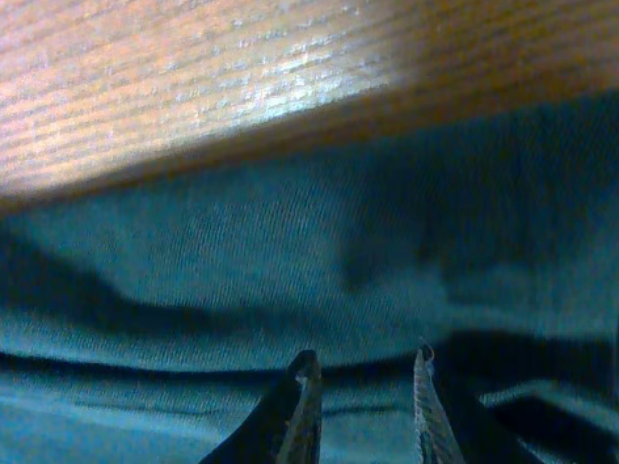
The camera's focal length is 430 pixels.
Where do I need to move, side to side and up and down, to be pointing at the fabric at (463, 236) in centimetres?
=> 2.3 right, then 2.9 up
How far in the gripper's pointing direction does the fabric at (463, 236) lie beyond the fingertips in centimetres? Just the number.
=> 1.6
